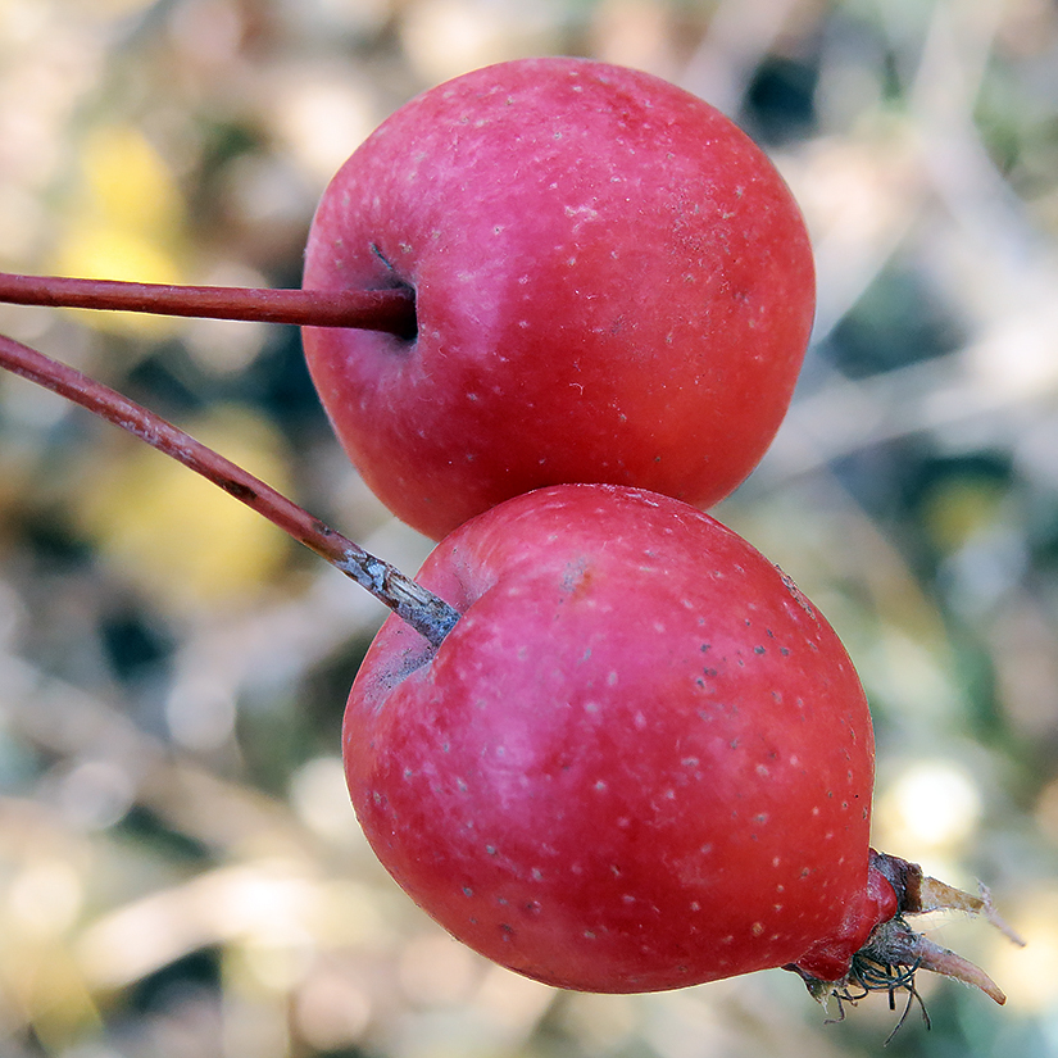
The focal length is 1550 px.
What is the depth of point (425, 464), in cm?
7.3
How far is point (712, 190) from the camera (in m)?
0.07
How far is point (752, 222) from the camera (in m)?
0.07
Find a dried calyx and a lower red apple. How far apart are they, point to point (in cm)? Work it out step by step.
Dried calyx: pixel (907, 944), depth ≈ 7.0 cm
Lower red apple: pixel (621, 750), depth ≈ 6.2 cm
Difference in the image plane ≈ 1.7 cm
Depth difference = 7.0 − 6.2 = 0.8 cm
Distance = √(difference in the image plane² + depth difference²) = √(1.7² + 0.8²) = 1.9 cm
